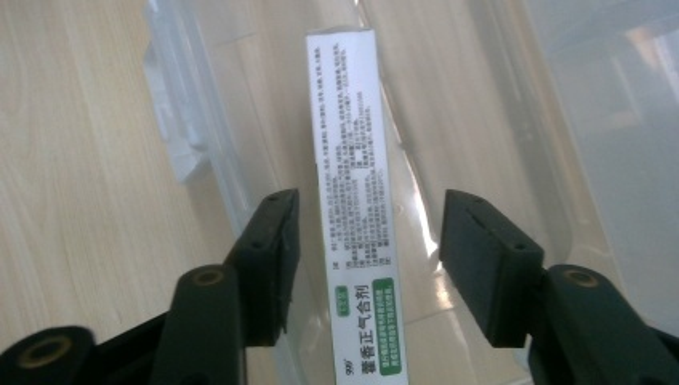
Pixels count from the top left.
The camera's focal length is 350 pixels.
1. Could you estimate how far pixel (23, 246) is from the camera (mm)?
227 millimeters.
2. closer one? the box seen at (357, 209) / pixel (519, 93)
The box seen at (357, 209).
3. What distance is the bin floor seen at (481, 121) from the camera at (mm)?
237 millimeters.
